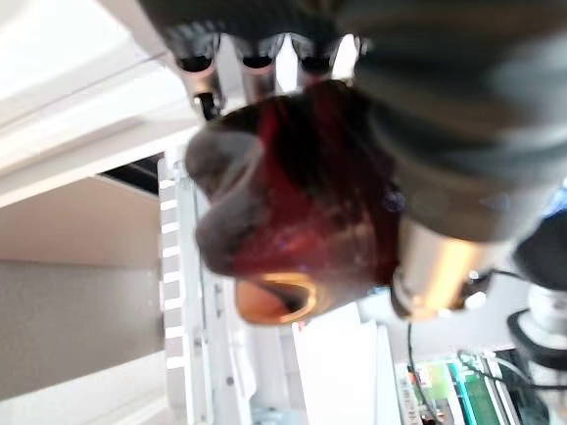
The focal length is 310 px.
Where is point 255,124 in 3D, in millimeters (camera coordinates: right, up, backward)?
(-10, 29, -105)

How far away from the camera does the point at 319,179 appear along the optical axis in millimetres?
96

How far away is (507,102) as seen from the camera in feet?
0.156

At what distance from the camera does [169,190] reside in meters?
0.379

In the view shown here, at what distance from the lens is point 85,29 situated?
190mm

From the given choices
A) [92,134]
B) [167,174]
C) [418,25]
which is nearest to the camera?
[418,25]

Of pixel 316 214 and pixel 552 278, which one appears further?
pixel 552 278

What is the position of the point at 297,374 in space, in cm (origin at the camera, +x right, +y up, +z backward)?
(1.1, -13.6, -25.5)

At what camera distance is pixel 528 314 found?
0.268m

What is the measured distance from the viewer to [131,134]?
0.883 ft

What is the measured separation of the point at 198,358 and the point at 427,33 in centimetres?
30.1

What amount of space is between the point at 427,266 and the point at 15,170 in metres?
0.352

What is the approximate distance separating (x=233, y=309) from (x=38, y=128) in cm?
21.6

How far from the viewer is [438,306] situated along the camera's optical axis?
0.095 m

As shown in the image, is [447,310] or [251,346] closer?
[447,310]

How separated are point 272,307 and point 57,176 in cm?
27.2

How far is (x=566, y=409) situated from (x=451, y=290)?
305 millimetres

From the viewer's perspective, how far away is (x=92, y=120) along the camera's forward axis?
256mm

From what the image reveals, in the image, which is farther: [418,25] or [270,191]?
[270,191]

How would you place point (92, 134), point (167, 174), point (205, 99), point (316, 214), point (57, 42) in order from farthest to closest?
point (167, 174), point (92, 134), point (57, 42), point (205, 99), point (316, 214)

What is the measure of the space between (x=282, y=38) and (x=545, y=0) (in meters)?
0.100

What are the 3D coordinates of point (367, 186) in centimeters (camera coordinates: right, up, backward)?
(2.6, 0.8, -9.5)

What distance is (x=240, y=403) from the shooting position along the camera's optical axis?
26.2 centimetres
